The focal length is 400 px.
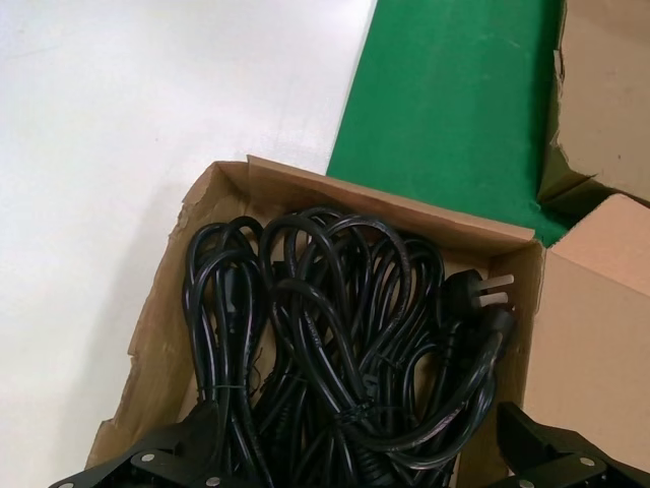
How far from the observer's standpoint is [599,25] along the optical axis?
0.351m

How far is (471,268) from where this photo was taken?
0.249 meters

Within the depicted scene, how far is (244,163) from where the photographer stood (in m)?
0.227

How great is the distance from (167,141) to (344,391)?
8.28 inches

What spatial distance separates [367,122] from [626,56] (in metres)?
0.249

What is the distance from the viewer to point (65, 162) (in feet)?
0.891

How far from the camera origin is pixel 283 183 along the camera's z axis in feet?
0.776

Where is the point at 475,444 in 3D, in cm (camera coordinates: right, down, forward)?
(8.7, 11.5, 23.0)

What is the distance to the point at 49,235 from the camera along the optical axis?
0.848 ft

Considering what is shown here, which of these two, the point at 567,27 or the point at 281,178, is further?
the point at 567,27

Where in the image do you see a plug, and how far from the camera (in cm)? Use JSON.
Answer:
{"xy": [488, 295], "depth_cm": 23.3}

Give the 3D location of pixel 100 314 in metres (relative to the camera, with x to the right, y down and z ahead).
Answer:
(-0.144, 0.043, 0.251)

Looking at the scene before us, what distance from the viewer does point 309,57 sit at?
1.032ft

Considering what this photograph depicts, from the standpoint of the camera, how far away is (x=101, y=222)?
0.868 feet

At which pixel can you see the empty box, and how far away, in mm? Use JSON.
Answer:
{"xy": [609, 92], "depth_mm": 336}

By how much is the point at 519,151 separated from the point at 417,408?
0.681 ft

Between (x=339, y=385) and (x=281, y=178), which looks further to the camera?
(x=281, y=178)

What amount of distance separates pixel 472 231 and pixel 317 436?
0.149 metres
